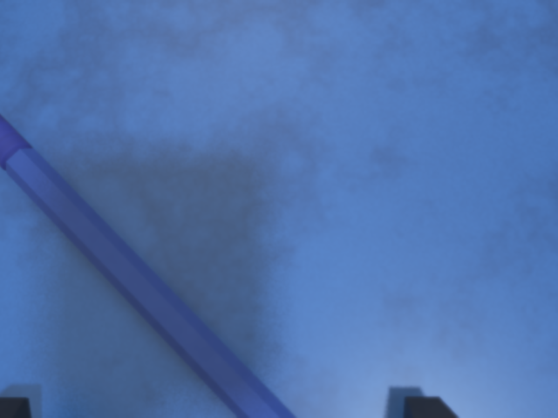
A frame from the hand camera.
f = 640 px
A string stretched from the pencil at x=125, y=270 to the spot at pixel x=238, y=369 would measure 0.03 m.
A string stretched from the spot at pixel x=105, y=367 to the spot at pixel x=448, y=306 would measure 0.06 m.
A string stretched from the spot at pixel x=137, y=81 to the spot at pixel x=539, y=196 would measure 0.08 m.
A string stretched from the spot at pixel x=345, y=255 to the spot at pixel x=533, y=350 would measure 0.04 m.
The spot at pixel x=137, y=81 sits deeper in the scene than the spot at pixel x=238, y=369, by 0.02 m.
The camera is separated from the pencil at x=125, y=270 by 0.11 m.
